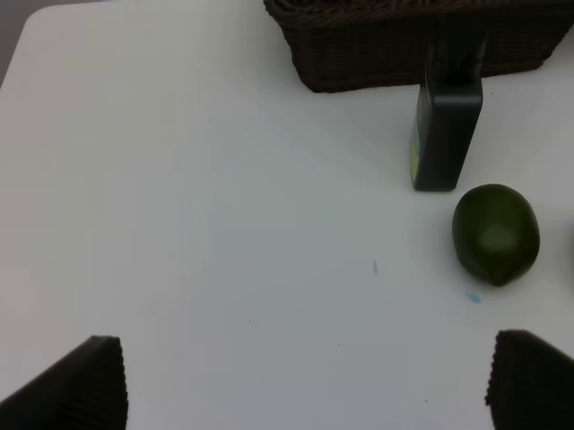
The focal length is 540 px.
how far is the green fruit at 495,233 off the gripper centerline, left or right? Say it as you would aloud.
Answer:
thirteen centimetres right
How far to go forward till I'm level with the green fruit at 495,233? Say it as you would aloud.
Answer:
twenty-three centimetres
